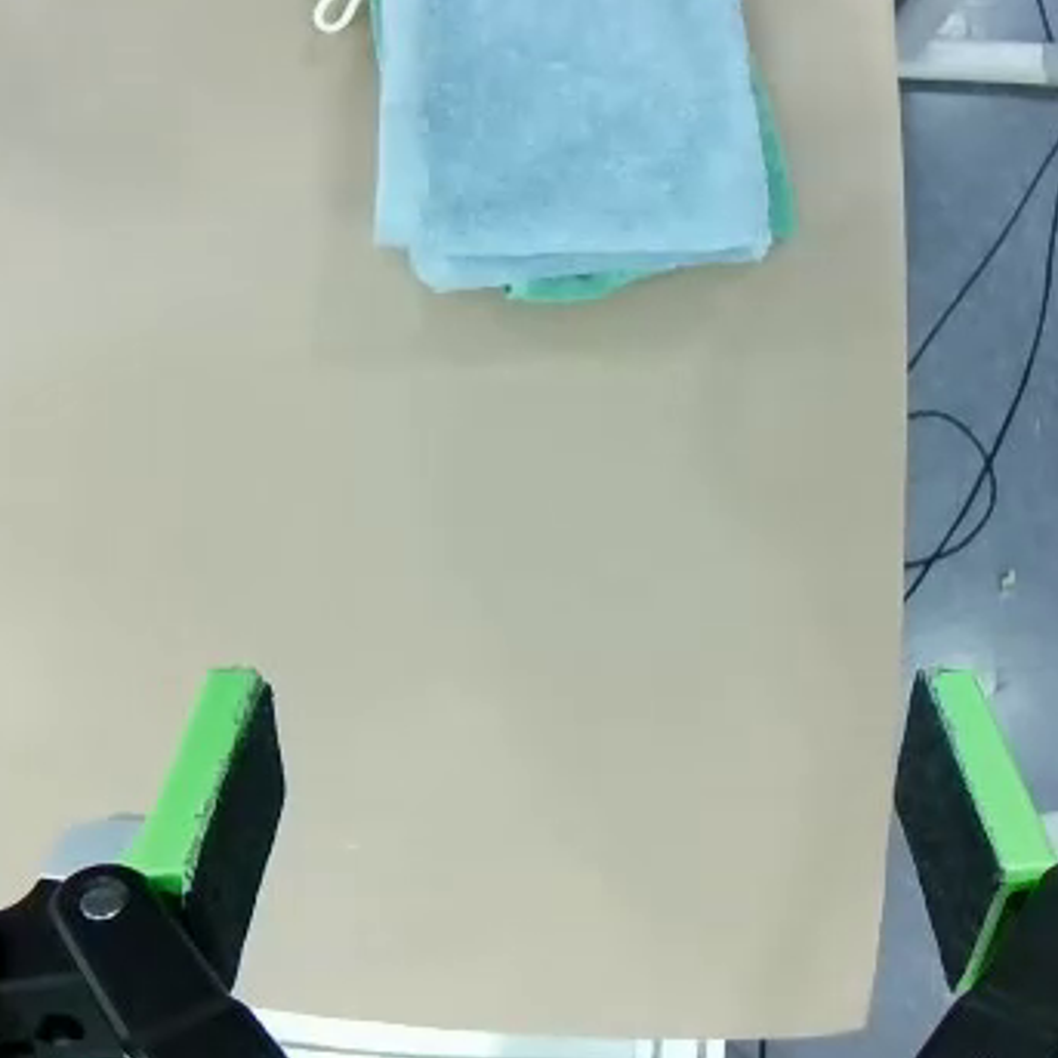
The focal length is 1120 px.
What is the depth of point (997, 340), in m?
1.40
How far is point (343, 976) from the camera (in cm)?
53.6
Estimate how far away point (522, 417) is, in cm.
54.7
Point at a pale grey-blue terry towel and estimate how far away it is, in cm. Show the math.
Position in the image: (569, 115)
Edges: (379, 113), (747, 72)
Size in pixels = sqrt((747 - 379)^2 + (113 - 72)^2) = 370 px
Physical size ≈ 17.9 cm
Depth = focal length * physical size / size in pixels = 1120 * 17.9 / 370 = 54.2 cm
